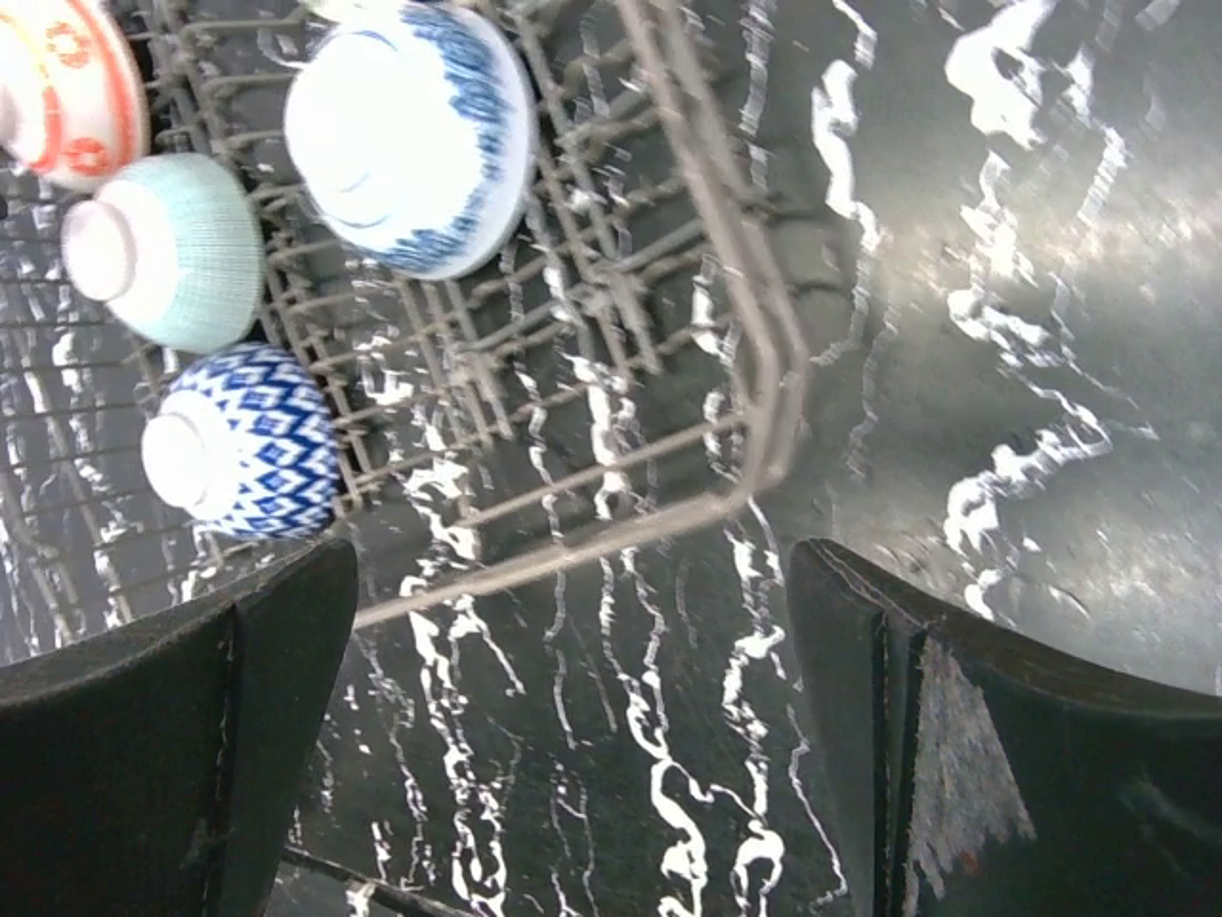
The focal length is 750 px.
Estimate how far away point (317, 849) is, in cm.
51.4
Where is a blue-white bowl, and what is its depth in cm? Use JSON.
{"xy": [409, 113], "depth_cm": 28.7}
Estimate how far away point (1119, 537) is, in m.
0.26
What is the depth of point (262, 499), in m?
0.39
